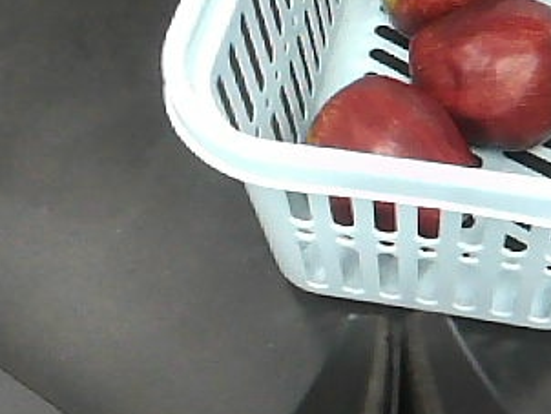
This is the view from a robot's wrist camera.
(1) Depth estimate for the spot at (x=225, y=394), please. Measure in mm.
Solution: 408 millimetres, roughly.
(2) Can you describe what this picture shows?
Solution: A pale blue plastic basket with slotted sides holds red fruit that look like apples, on a dark grey surface, with dark gripper fingers at the bottom edge.
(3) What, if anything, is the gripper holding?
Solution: Nothing that can be seen
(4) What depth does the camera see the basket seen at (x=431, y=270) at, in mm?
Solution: It's 368 millimetres away.
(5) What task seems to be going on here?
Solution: The robot seems to be picking or placing items at a basket, though the exact step isn't clear.
